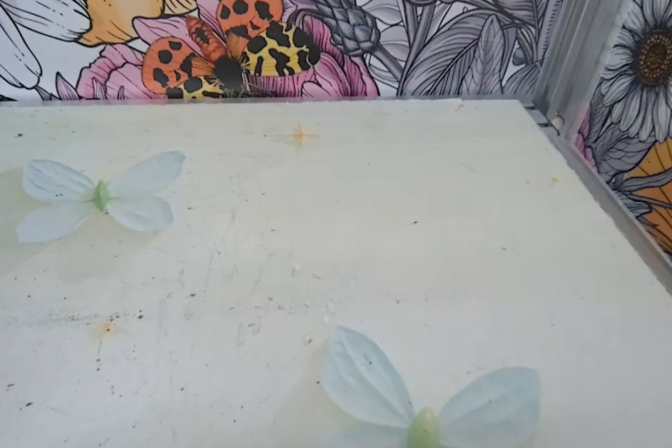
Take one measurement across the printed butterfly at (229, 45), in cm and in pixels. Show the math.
Physical size ≈ 13.6 cm
Edges: (144, 80), (287, 23)
Size in pixels = √((287 − 144)² + (80 − 23)²) = 154 px
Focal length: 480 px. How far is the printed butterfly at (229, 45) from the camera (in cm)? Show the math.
Depth = focal length × physical size ÷ size in pixels = 480 × 13.6 ÷ 154 = 42.4 cm
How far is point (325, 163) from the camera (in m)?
0.342
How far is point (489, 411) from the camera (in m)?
0.219
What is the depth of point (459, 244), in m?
0.295
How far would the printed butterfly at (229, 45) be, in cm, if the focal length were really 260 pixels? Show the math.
Depth = focal length × physical size ÷ size in pixels = 260 × 13.6 ÷ 154 = 23.0 cm
